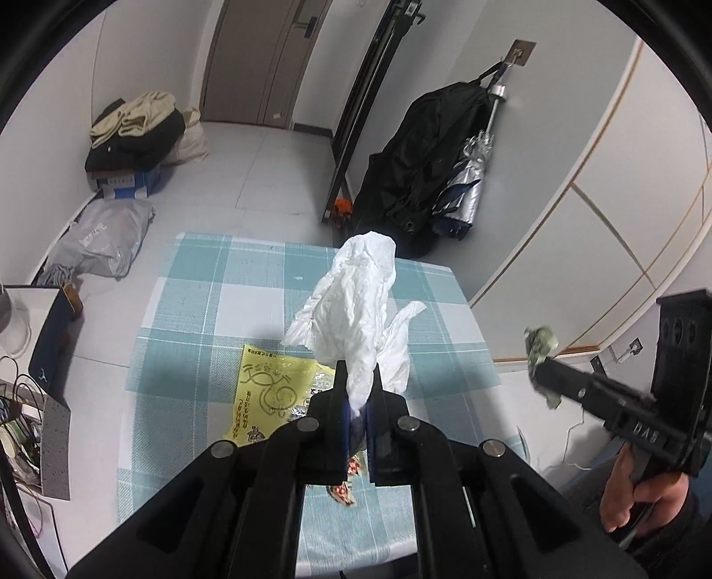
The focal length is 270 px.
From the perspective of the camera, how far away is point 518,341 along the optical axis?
2.419 ft

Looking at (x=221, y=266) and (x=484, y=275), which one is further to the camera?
(x=484, y=275)

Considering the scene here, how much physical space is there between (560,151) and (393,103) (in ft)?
2.697

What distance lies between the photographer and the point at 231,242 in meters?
0.336

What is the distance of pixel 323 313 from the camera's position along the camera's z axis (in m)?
0.118

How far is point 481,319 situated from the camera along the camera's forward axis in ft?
1.891

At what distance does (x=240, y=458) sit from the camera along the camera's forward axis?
66 mm

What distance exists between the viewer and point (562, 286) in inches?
20.69

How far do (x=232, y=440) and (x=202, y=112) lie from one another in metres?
2.627

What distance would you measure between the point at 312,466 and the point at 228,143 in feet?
6.673

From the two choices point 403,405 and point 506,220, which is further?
point 506,220

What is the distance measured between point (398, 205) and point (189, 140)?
1288 mm

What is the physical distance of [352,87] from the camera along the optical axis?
1.770m

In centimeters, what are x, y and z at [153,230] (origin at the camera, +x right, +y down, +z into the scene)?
(-78.7, -28.8, 83.4)

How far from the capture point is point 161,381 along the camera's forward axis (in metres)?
0.200

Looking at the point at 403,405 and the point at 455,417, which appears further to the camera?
the point at 455,417

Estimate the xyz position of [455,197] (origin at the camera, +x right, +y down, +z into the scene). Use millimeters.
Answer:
(182, -194, 447)

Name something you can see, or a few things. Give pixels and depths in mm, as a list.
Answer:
- crumpled white tissue (352, 307): 109 mm
- small red scrap (341, 492): 190 mm
- yellow wrapper (267, 392): 231 mm
- checked tablecloth (192, 312): 256 mm
